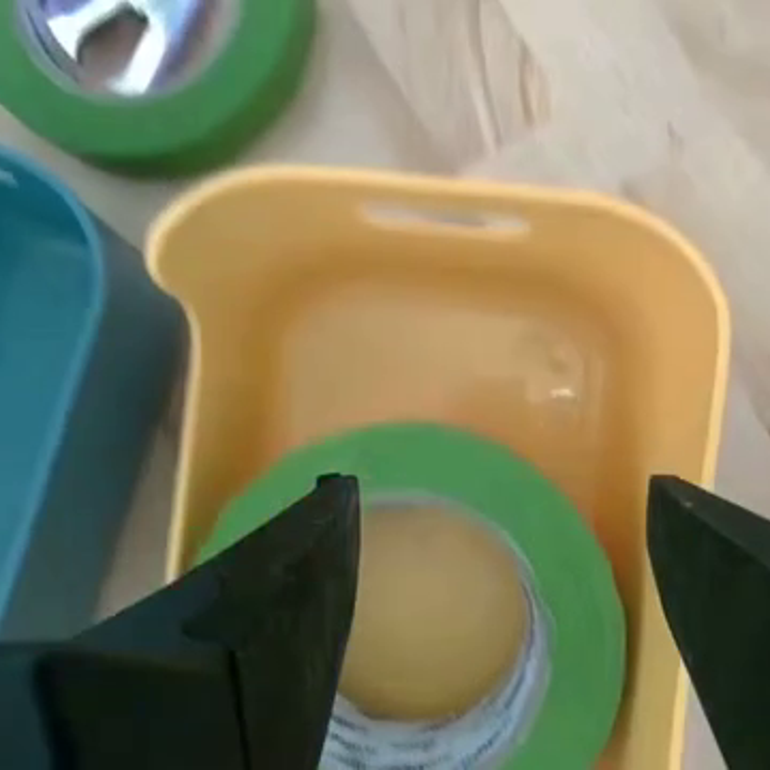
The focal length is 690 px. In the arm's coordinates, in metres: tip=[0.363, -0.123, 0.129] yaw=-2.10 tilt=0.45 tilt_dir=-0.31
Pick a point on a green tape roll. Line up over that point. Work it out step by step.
Green tape roll: pixel (433, 460)
Where the gripper would land: (516, 490)
Offset right in the picture ~ -0.021 m
Offset up in the picture ~ 0.008 m
Picture right, in the arm's axes = (cos(yaw), sin(yaw)) = (cos(-2.10), sin(-2.10)) = (-0.505, -0.863)
Picture up, in the arm's axes = (-sin(yaw), cos(yaw)) = (0.863, -0.505)
Move = offset right * picture right + offset up * picture up = -0.021 * (-0.505, -0.863) + 0.008 * (0.863, -0.505) = (0.018, 0.014) m
Target = tip + move = (0.363, -0.123) + (0.018, 0.014) = (0.381, -0.109) m
Distance to move = sqrt(0.018**2 + 0.014**2) = 0.023 m
Lined up to begin with (within 0.02 m)? 0.023 >= 0.02, so no
